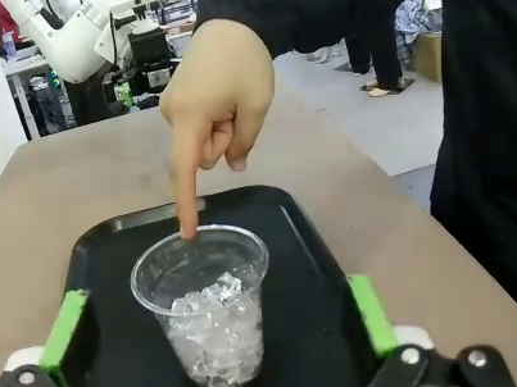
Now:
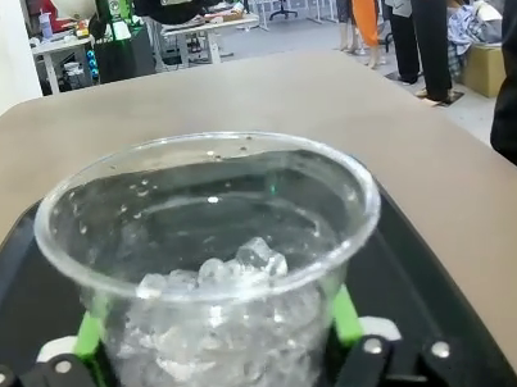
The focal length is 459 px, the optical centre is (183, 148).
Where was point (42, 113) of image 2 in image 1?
[47, 155]
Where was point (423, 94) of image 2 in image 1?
[374, 84]
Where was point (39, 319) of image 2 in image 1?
[104, 313]
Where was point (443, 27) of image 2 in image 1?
[388, 19]
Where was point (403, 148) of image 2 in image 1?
[322, 177]
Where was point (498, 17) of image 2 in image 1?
[442, 4]
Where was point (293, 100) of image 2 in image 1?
hidden
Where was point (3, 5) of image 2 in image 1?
out of view
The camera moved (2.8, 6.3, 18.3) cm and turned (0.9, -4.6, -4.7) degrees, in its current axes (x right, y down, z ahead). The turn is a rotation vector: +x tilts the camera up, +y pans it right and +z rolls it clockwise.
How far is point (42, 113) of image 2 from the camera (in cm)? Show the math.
Same point in image 1: (47, 155)
Lens distortion: small
With the camera's turn undone = (47, 155) rotated by (-0.9, 4.6, 4.7) degrees = (86, 153)
Parallax in x = 86 - 42 = 44 px
Pixels from centre = 86 - 183 = -97 px
Depth = (focal length * move right - pixels from centre * move ahead) / parallax = (459 * 2.8 - (-97) * 18.3) / 44 = (1285.2 - (-1775.1)) / 44 = 3060.3 / 44 = 69.6 cm
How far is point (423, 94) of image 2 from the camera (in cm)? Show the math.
Same point in image 1: (374, 84)
Lens distortion: too large to triangulate
Depth ~ 285.2 cm
